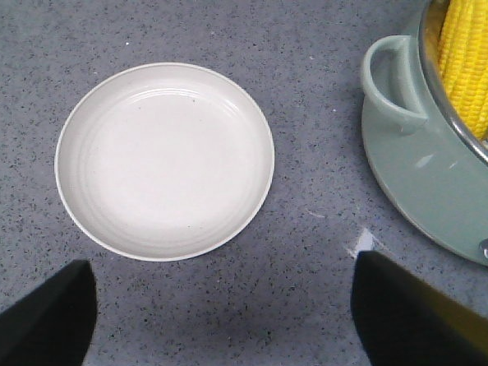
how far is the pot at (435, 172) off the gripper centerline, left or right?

153 mm to the right

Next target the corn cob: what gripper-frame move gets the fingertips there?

174 mm to the right, then 56 mm up, then 201 mm forward

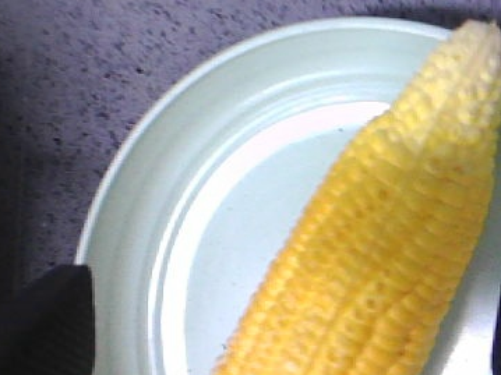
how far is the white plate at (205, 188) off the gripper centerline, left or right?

31 mm to the left

